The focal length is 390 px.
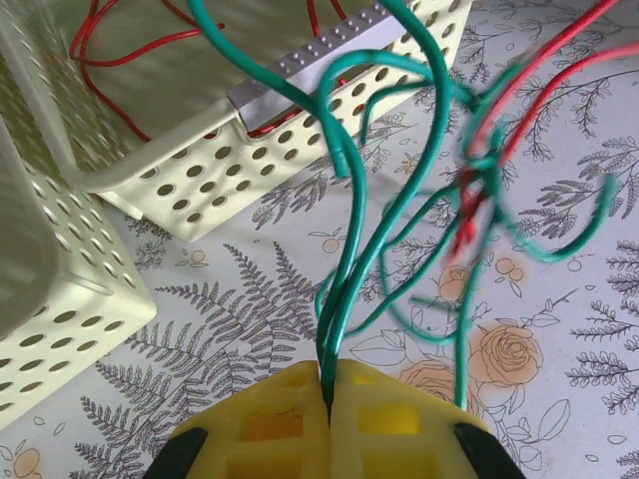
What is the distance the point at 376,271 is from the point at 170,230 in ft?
0.344

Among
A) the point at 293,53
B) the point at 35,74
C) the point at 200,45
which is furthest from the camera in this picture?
the point at 200,45

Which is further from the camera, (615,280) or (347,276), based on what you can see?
(615,280)

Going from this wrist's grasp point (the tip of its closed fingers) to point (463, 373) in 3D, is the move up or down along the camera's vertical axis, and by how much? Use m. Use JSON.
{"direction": "down", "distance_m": 0.026}

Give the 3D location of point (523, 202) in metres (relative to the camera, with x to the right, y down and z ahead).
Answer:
(0.104, -0.020, 0.201)

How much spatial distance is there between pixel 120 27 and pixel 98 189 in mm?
219

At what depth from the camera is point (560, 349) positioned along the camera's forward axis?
6.83 inches

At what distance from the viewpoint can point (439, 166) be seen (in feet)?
0.705

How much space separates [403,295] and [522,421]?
0.073 meters

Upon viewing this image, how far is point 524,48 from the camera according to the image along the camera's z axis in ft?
0.778

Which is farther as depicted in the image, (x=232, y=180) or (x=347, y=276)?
(x=232, y=180)

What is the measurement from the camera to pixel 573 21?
239 millimetres

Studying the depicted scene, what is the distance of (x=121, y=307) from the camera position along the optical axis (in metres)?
0.171

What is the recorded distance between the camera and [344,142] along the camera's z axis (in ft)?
0.285

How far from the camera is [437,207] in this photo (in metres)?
0.206

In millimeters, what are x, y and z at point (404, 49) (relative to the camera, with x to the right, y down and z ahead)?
(40, -93, 189)

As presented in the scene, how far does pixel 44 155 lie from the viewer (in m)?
0.181

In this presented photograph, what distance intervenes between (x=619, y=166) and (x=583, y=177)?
0.020 m

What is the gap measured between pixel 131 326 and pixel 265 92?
0.428ft

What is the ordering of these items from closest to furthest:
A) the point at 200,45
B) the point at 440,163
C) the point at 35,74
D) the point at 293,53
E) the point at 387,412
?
the point at 387,412
the point at 293,53
the point at 35,74
the point at 440,163
the point at 200,45

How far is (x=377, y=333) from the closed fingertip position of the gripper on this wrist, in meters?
0.096

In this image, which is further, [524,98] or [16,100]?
[524,98]

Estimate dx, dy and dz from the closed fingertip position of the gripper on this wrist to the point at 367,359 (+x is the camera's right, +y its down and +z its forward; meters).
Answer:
(0.019, 0.022, 0.089)

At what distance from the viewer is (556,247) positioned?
0.190m

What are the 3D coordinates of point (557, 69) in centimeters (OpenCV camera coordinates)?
(13.9, -10.2, 22.9)

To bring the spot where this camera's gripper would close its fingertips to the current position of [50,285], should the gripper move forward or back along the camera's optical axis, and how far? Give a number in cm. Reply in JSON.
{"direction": "forward", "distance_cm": 2.9}

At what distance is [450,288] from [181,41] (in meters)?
0.245
